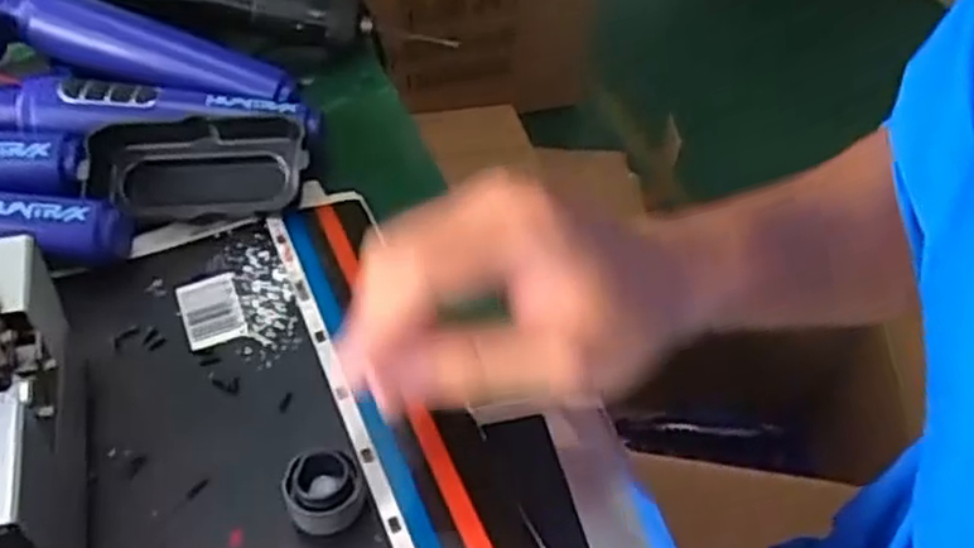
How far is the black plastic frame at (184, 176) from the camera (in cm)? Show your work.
Endpoints: (86, 177), (309, 164)
True size ≈ 11.5 cm
Apparent size = √((309 - 86)² + (177 - 164)²) = 223 px
Focal length ≈ 880 px
Distance = focal length · true size / apparent size = 880 · 11.5 / 223 = 45.4 cm
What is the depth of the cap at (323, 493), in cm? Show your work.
Endpoints: (323, 449), (323, 537)
True size ≈ 3.4 cm
Apparent size = 537 - 449 = 88 px
Distance = focal length · true size / apparent size = 880 · 3.4 / 88 = 34.0 cm
